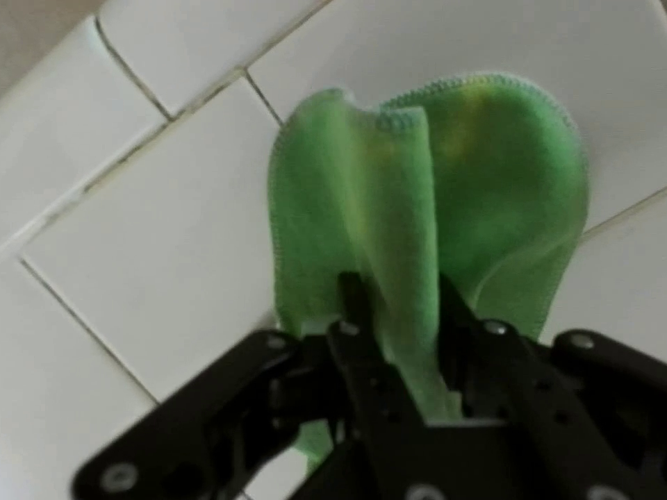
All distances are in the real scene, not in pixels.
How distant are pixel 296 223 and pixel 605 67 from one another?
0.104 m

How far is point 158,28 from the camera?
0.507 ft

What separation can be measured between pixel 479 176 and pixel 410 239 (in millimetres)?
36

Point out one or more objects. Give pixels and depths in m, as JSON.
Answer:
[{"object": "green cloth", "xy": [502, 180], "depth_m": 0.156}, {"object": "white tiled counter", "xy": [168, 229], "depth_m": 0.179}]

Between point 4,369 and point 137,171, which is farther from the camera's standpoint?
point 4,369

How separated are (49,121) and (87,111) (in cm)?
1.4

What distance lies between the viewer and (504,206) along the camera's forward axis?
0.519 feet

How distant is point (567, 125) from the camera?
0.160 m

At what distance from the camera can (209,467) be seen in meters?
0.084

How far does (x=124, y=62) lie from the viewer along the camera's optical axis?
0.158m

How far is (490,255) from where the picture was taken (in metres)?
0.163

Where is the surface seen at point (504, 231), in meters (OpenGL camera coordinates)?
(0.052, 0.006, -0.160)

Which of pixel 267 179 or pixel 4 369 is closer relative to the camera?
pixel 267 179

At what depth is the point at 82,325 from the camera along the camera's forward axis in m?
0.194

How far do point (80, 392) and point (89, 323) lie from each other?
3.4 cm

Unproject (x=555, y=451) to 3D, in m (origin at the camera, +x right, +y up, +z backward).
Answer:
(0.034, -0.031, -0.080)

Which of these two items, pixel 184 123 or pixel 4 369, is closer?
pixel 184 123

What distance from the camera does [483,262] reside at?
163mm
